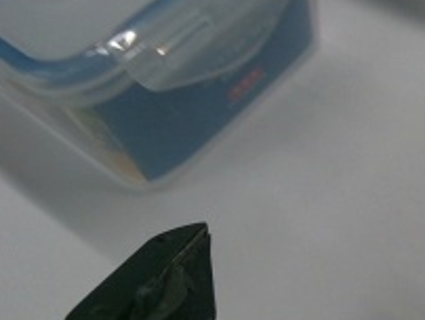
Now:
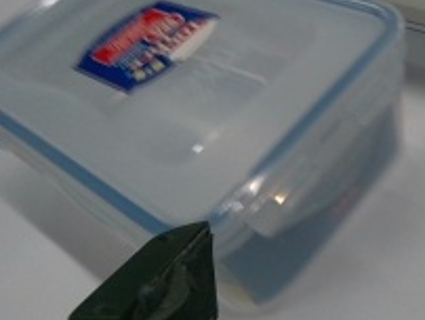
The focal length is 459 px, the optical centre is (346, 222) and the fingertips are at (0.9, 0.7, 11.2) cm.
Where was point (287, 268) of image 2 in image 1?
[184, 149]
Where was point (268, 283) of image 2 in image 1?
[157, 157]
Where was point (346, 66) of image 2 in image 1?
out of view
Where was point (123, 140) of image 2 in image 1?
out of view
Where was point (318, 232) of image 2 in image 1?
[216, 116]
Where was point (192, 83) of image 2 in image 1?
out of view
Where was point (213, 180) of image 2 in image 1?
[90, 21]
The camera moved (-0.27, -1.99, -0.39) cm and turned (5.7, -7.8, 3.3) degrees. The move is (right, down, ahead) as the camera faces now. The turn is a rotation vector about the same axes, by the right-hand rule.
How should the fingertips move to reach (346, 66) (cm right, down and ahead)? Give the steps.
In image 1: out of view, so can't triangulate
Depth by eye ≈ 15.7 cm
Right of the camera = (x − centre x) × depth ÷ focal length = (346 − 346) × 15.7 ÷ 459 = 0.0 cm
Down from the camera = (y − centre y) × depth ÷ focal length = (66 − 222) × 15.7 ÷ 459 = -5.3 cm
Offset = (right, down, depth) − fingertips = (0.0, -5.3, 15.7) − (0.9, 0.7, 11.2) = (-0.9, -6.0, 4.5) cm
Between the fingers? no
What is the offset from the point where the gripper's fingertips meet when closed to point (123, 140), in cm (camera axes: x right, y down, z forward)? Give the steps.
In image 1: out of view, so can't triangulate
Depth by eye ≈ 15.6 cm
Right of the camera = (x − centre x) × depth ÷ focal length = (123 − 346) × 15.6 ÷ 459 = -7.6 cm
Down from the camera = (y − centre y) × depth ÷ focal length = (140 − 222) × 15.6 ÷ 459 = -2.8 cm
Offset = (right, down, depth) − fingertips = (-7.6, -2.8, 15.6) − (0.9, 0.7, 11.2) = (-8.5, -3.5, 4.4) cm
Between the fingers? no
